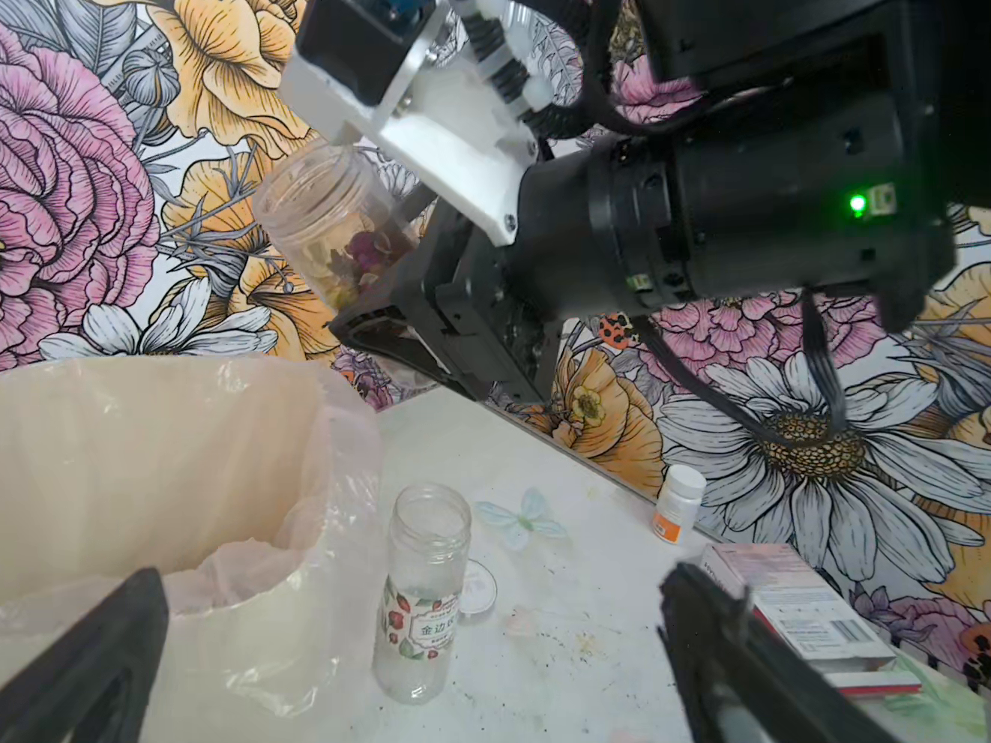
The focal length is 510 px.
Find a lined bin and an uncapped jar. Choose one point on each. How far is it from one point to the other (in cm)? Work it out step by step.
Lined bin: pixel (30, 437), depth ~ 31.7 cm
Uncapped jar: pixel (322, 220), depth ~ 21.7 cm
Difference in the image plane ~ 23.1 cm
Depth difference = 31.7 - 21.7 = 10.0 cm
Distance = sqrt(difference in the image plane**2 + depth difference**2) = sqrt(23.1**2 + 10.0**2) = 25.2 cm
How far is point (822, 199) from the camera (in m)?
0.13
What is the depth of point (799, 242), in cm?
13.8
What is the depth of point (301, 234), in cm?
21.9
